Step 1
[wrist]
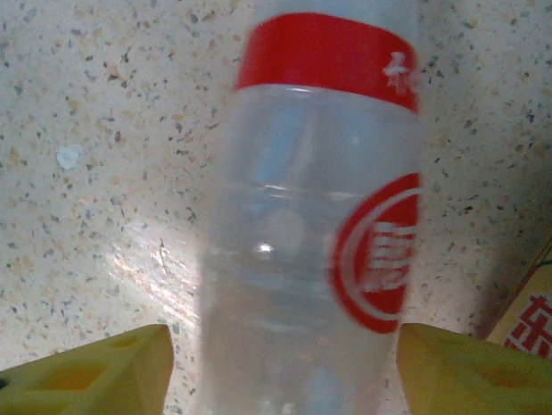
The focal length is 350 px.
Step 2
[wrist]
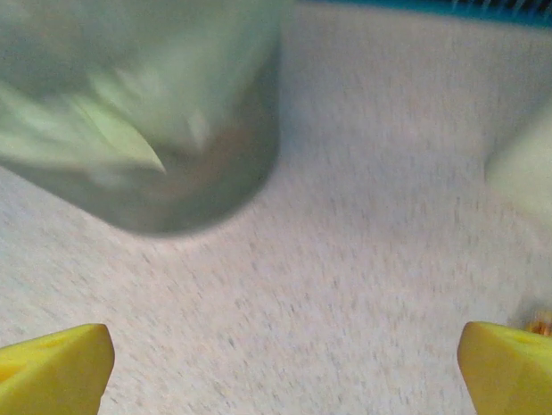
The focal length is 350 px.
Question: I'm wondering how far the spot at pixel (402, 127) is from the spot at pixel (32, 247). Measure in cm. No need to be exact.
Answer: 39

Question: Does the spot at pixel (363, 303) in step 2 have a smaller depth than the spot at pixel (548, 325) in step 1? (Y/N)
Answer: N

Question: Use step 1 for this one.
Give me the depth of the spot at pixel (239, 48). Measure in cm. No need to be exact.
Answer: 11

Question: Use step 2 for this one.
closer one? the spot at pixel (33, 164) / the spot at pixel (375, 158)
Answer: spot at pixel (33, 164)

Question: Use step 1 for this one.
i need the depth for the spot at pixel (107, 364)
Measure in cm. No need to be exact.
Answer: 7

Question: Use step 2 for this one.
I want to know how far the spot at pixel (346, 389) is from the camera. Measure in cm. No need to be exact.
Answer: 27

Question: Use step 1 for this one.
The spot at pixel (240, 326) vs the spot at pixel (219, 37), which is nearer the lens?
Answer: spot at pixel (240, 326)

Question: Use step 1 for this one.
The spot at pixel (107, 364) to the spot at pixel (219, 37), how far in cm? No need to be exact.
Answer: 9

